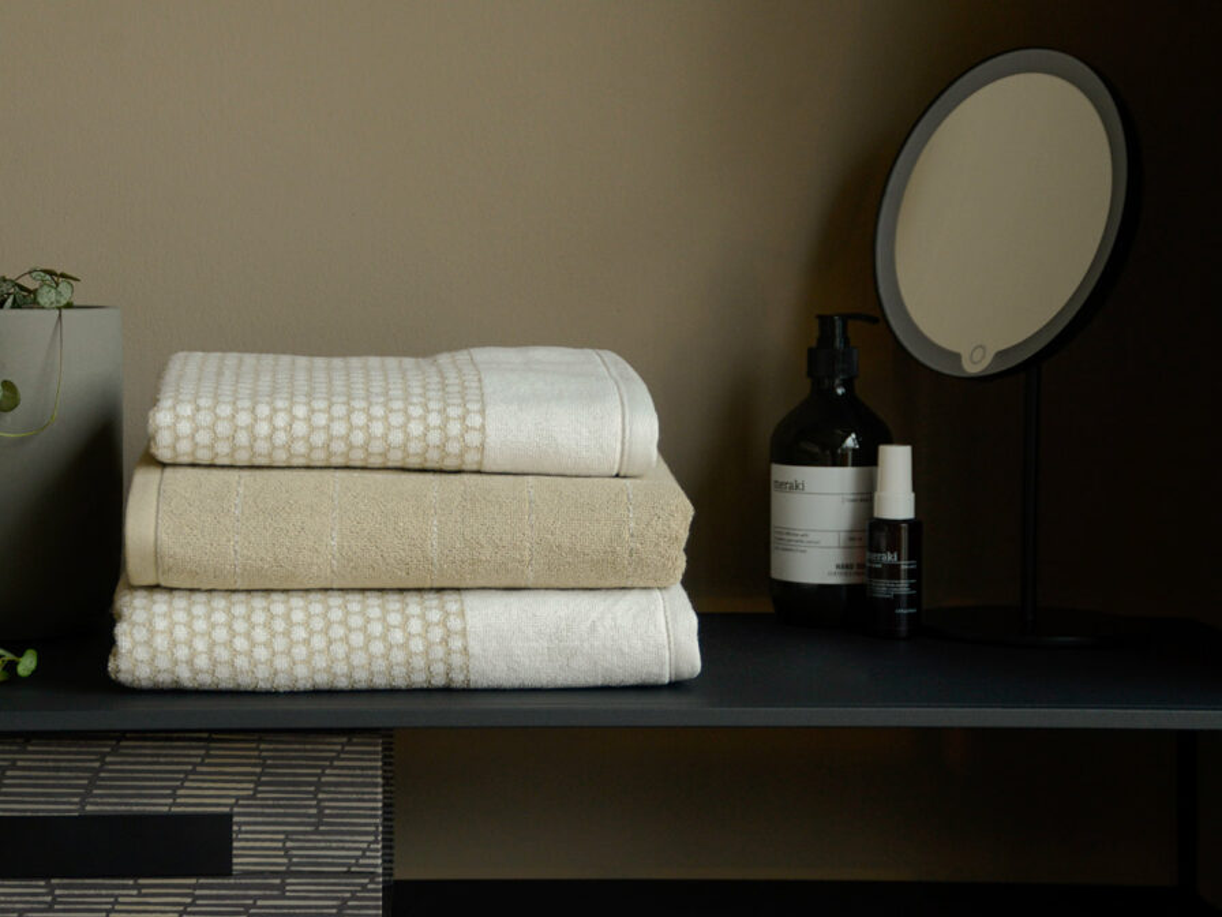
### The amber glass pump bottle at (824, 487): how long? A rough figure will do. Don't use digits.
twenty centimetres

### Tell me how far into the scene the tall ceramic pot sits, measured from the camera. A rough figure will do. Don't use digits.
one hundred seventeen centimetres

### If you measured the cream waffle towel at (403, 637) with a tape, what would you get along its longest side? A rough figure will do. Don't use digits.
thirty-two centimetres

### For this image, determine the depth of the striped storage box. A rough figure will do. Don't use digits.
one hundred nine centimetres

